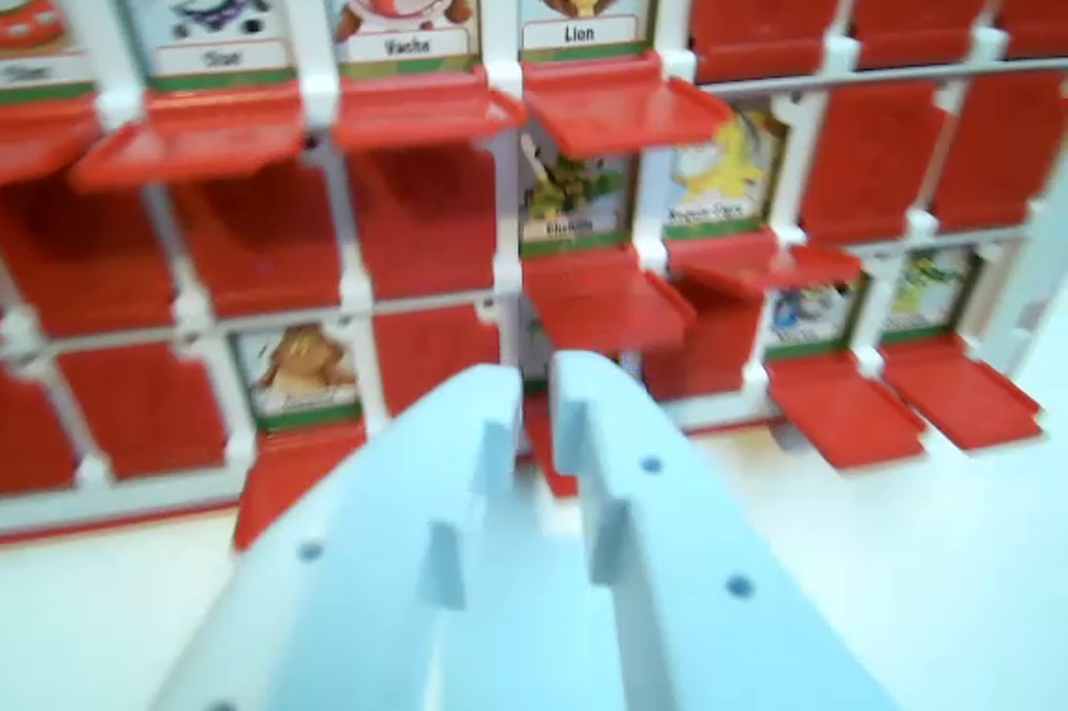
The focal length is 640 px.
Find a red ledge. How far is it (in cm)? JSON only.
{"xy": [608, 301], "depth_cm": 12.2}
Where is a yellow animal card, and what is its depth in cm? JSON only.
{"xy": [725, 171], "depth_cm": 13.6}
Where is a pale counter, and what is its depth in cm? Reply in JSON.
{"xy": [28, 646], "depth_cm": 15.3}
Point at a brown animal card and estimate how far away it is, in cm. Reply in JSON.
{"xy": [298, 370], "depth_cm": 14.6}
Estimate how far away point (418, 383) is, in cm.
14.7
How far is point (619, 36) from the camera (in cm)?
11.5
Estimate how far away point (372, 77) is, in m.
0.112
